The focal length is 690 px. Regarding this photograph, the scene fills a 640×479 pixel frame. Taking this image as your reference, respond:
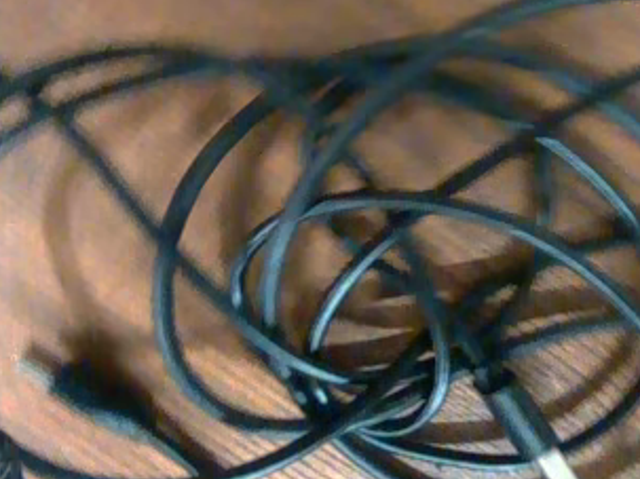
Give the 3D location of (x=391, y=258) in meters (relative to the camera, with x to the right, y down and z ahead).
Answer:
(0.015, 0.004, 0.141)

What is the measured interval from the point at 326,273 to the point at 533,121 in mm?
53

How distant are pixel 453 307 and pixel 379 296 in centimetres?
1.6

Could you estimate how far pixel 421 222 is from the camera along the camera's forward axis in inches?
5.52

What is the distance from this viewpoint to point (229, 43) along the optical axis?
0.441ft

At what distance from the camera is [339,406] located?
13.9 centimetres

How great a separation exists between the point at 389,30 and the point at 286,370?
7.1cm

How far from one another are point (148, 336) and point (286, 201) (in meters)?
0.039

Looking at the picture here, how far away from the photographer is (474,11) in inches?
5.36

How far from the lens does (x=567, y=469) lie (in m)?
0.145

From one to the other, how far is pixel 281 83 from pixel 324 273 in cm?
3.9

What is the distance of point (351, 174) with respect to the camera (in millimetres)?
138

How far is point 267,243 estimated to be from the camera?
13.5 cm

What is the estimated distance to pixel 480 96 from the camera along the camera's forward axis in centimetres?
13.8

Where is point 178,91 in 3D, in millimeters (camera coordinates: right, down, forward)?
(-27, -29, 135)

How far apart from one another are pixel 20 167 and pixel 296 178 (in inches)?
2.08

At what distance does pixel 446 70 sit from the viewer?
13.7cm

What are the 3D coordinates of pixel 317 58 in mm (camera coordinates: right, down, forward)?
(0, -36, 136)
